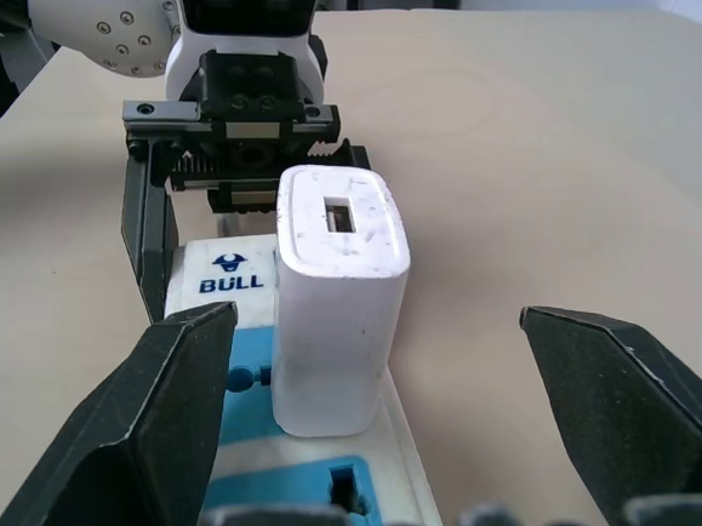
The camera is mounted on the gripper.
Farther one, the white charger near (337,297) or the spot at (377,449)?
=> spot at (377,449)
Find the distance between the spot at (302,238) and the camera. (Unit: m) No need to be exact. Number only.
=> 0.10
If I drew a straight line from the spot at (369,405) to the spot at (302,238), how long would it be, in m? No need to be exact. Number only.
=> 0.04
